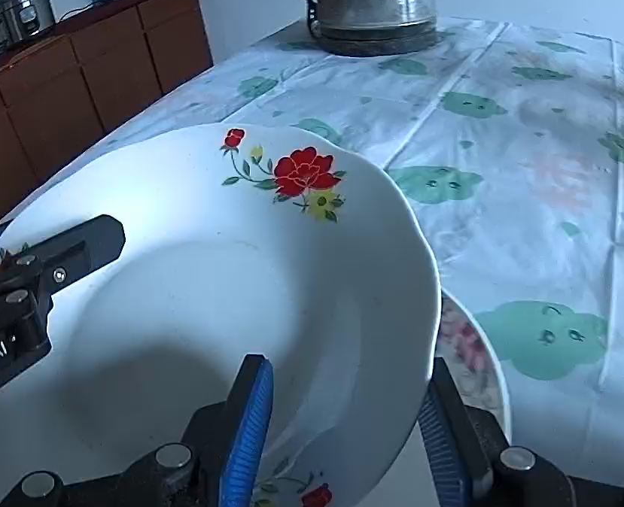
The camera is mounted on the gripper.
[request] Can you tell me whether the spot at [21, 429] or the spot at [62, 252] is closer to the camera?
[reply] The spot at [21, 429] is nearer.
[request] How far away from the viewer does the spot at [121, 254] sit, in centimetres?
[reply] About 17.5 cm from the camera.
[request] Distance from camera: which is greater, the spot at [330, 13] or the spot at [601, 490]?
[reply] The spot at [330, 13] is more distant.
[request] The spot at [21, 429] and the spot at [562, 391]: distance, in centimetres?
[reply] I'd say 21.6 cm.
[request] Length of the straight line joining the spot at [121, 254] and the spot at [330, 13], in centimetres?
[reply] Best guess: 47.8 cm.
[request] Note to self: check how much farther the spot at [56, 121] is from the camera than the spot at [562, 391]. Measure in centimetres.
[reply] My estimate is 154.3 cm.
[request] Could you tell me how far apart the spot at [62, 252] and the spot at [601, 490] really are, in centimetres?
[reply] Looks like 16.8 cm.
